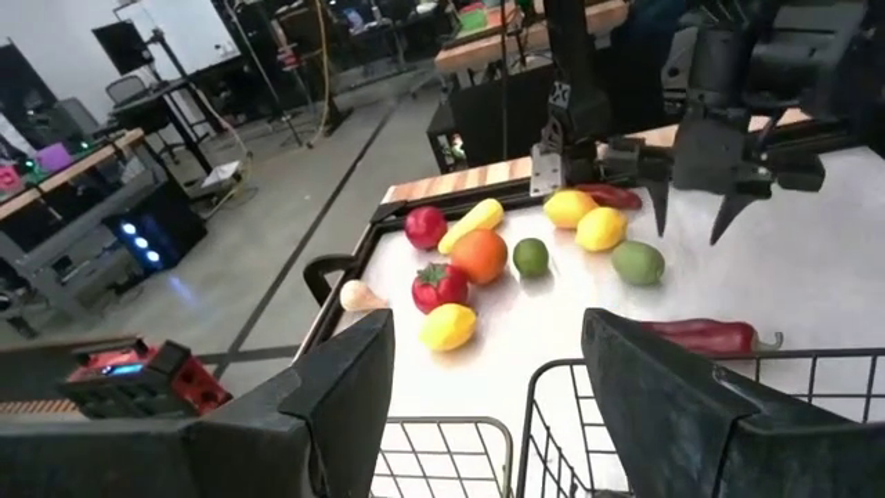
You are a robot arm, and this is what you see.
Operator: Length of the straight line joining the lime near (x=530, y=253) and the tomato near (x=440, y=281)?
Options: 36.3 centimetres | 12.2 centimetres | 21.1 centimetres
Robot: 12.2 centimetres
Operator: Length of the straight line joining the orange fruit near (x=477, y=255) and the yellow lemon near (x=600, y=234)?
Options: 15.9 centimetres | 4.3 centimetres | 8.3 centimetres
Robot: 15.9 centimetres
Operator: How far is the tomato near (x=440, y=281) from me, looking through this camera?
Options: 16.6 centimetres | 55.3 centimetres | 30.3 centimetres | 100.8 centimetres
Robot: 55.3 centimetres
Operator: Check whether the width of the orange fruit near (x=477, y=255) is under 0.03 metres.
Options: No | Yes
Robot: No
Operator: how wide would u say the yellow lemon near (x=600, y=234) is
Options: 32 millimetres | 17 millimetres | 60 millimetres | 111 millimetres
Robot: 60 millimetres
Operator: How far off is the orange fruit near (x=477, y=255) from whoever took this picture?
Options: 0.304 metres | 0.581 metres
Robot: 0.581 metres
